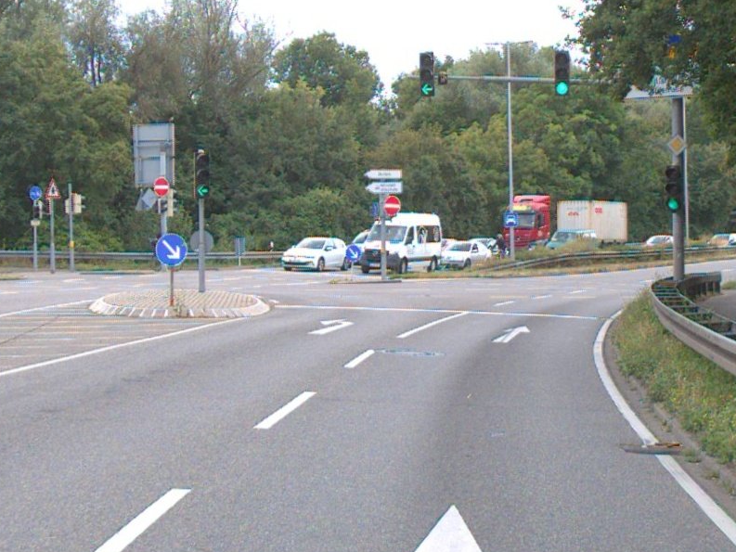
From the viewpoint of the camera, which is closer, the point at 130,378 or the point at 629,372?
the point at 130,378

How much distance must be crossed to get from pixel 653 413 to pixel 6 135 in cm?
6480

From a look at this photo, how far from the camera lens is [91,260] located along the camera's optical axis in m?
76.8

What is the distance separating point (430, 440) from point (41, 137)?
224 feet

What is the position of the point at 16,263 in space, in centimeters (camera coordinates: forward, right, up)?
(7431, -1726, 59)

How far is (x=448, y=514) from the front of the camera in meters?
8.59

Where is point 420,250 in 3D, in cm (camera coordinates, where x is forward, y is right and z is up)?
(6854, 242, 111)

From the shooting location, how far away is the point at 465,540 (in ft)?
25.3

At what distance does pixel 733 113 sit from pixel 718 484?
30347 mm

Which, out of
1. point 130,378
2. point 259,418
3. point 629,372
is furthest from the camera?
point 629,372

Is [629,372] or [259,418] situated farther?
[629,372]

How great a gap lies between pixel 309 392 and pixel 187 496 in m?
6.46

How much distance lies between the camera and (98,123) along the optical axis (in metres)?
79.5

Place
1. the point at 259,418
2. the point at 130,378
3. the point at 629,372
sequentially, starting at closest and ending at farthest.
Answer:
the point at 259,418 → the point at 130,378 → the point at 629,372

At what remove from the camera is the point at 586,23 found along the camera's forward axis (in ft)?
101

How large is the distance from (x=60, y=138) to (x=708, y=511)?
7397 cm

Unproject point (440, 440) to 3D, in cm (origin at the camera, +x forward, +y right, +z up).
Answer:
(1186, 58, -124)

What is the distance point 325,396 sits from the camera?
14986 mm

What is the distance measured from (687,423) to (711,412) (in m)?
0.56

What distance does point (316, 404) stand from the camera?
47.2 ft

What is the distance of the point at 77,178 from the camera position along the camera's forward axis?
77787 millimetres

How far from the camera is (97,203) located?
7840cm
